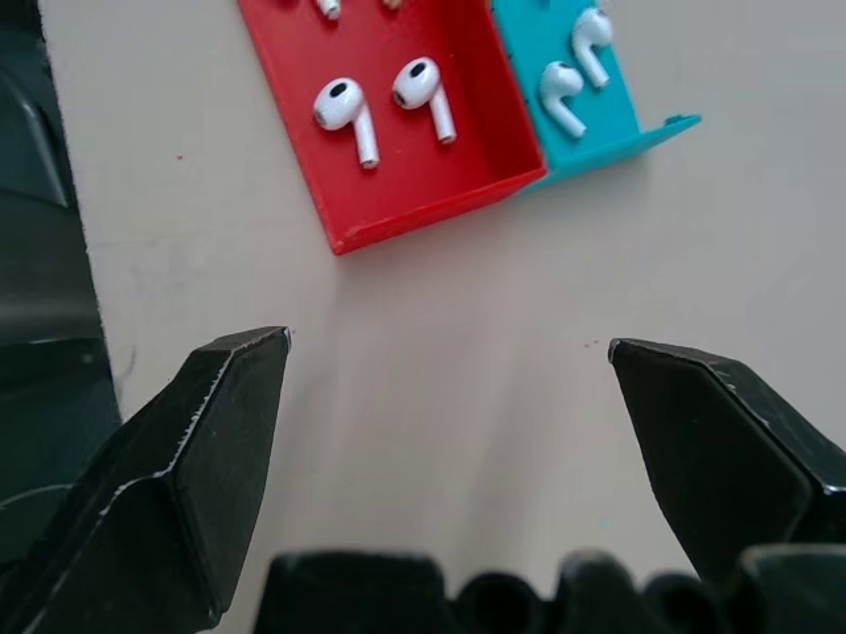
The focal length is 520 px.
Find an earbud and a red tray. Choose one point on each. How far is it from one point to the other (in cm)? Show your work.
Earbud: pixel (418, 86), depth ≈ 18.2 cm
Red tray: pixel (424, 184), depth ≈ 18.9 cm
Offset across the image ≈ 3.3 cm
Depth offset = 18.9 - 18.2 = 0.7 cm
Total distance = sqrt(offset across the image^2 + depth offset^2) = sqrt(3.3^2 + 0.7^2) = 3.4 cm
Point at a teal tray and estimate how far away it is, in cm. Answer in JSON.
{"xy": [536, 27], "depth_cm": 20.6}
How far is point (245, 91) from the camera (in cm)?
17.7
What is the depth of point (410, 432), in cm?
17.9
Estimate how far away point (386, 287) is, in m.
0.184
